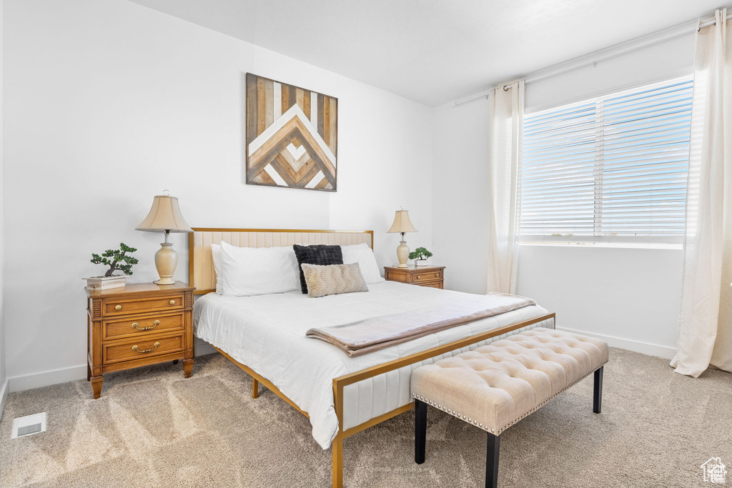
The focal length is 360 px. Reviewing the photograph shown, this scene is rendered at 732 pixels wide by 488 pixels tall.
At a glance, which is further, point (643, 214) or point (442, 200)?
point (442, 200)

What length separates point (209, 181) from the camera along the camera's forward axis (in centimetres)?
318

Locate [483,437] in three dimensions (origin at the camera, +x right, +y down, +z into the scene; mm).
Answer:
(609, 1003, 1866)

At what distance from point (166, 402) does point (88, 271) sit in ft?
3.86

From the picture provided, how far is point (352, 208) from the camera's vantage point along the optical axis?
4.21 metres

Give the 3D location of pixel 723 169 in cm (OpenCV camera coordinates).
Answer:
(271, -56, 273)

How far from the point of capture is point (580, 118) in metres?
3.70

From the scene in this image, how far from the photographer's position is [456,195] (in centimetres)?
478

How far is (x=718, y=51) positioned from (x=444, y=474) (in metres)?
3.63

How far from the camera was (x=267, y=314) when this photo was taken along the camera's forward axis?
7.29 ft

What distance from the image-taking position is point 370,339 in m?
1.65

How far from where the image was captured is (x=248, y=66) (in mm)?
3352

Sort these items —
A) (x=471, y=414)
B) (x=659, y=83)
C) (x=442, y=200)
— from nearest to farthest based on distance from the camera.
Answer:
(x=471, y=414), (x=659, y=83), (x=442, y=200)

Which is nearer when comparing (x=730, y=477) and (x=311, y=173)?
(x=730, y=477)

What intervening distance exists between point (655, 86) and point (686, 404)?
2.67m

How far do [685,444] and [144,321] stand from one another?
3220mm

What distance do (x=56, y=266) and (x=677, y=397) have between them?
4.32 meters

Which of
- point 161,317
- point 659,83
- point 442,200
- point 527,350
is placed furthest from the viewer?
point 442,200

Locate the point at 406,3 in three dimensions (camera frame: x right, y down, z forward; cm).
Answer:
(31, -182, 273)

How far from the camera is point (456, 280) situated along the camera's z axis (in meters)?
4.79

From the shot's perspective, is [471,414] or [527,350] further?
[527,350]

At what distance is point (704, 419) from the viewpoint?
6.87 feet

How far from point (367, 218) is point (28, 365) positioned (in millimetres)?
3219
